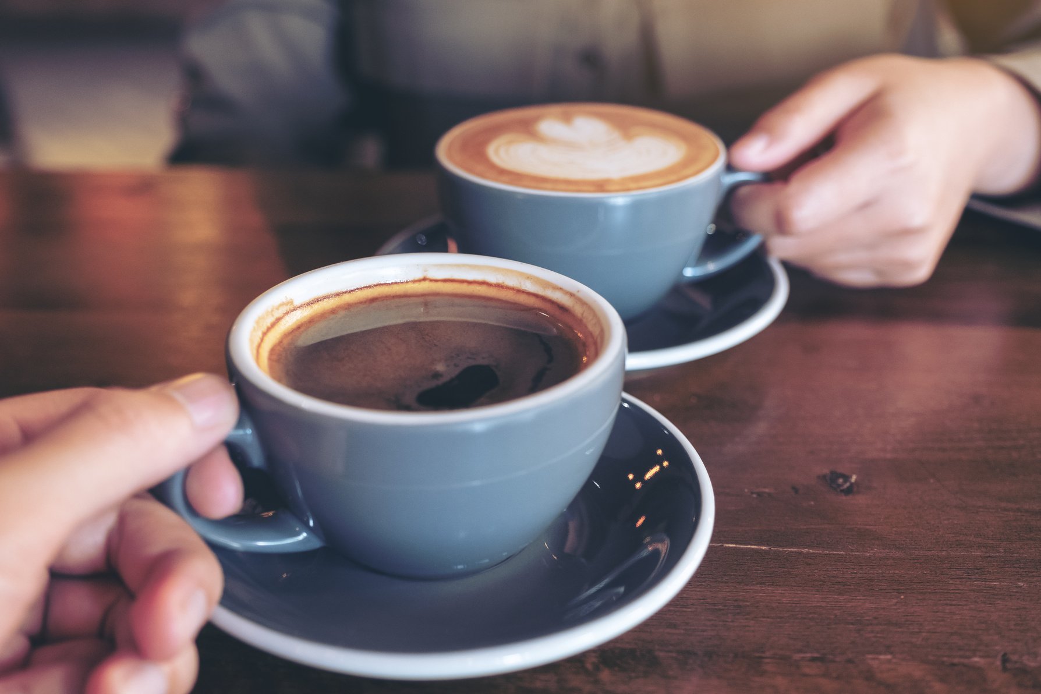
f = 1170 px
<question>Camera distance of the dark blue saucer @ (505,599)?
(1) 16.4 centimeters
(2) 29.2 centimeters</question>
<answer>2</answer>
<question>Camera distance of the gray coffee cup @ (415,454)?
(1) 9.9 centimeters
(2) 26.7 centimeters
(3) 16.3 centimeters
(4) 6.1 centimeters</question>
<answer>2</answer>
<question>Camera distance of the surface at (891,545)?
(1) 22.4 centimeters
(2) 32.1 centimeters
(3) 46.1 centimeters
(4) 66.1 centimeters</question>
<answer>2</answer>
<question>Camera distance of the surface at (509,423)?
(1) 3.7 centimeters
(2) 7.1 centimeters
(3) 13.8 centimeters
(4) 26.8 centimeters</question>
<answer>4</answer>
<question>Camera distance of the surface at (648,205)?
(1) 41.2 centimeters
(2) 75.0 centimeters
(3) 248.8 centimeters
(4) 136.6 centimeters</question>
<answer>1</answer>
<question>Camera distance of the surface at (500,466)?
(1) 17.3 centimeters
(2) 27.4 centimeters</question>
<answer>2</answer>
